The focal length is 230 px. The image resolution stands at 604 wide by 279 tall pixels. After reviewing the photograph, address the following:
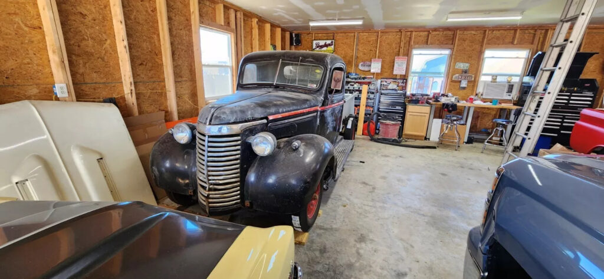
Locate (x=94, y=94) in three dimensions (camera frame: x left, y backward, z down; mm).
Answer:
(2463, -2742, -539)

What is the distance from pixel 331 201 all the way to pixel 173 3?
12.6 ft

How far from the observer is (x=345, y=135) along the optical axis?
4.47 meters

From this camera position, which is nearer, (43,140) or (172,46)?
(43,140)

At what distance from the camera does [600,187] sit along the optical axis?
739mm

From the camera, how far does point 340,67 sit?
3148 millimetres

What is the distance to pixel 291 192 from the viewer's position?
1.58m

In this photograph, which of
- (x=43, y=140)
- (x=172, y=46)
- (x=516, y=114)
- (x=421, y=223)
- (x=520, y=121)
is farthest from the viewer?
(x=516, y=114)

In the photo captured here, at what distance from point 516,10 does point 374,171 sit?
443 centimetres

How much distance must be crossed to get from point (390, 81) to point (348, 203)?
509 centimetres

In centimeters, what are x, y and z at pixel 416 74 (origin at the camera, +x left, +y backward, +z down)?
(-339, -682, -192)

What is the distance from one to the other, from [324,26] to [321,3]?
2.27m

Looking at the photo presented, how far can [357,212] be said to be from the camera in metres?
2.60

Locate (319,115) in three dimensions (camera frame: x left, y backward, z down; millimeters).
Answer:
(-206, -2730, -286)

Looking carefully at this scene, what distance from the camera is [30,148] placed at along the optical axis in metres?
1.80

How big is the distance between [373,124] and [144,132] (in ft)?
16.7

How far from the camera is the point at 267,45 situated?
6.06 metres

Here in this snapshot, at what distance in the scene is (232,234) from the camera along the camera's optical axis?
79 centimetres

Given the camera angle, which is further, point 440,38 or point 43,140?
point 440,38

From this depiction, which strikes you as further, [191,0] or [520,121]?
[191,0]

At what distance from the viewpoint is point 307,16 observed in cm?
558

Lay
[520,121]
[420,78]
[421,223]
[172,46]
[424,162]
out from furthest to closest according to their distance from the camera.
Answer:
[420,78], [424,162], [172,46], [520,121], [421,223]

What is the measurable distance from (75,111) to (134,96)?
2.83 ft
